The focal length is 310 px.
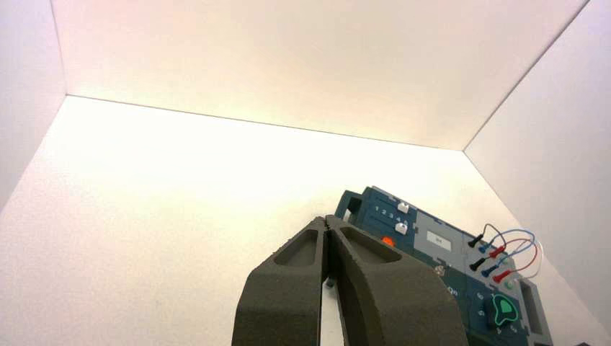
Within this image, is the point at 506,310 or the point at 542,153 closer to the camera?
the point at 506,310

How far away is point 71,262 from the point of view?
433 mm

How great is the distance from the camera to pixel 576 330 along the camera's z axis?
0.64 meters

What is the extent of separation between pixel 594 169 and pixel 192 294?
882 mm

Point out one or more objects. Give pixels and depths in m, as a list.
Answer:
- dark box [470, 286]: 0.515 m

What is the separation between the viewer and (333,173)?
2.488ft

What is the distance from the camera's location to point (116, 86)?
0.67 meters

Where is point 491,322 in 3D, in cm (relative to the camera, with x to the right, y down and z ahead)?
(28.4, 22.5, 47.1)

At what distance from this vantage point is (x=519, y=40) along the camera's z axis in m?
0.79

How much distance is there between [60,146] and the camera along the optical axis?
0.56m

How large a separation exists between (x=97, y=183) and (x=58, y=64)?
265 mm

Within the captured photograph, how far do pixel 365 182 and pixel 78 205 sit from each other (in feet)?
1.91

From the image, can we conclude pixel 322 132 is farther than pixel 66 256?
Yes

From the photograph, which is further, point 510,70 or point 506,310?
point 510,70

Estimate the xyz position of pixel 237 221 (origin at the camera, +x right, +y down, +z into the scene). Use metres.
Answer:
(-0.123, 0.084, 0.571)

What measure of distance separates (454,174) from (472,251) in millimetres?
406

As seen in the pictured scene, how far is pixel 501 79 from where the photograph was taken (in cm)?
87.1

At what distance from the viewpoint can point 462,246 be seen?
1.902 feet
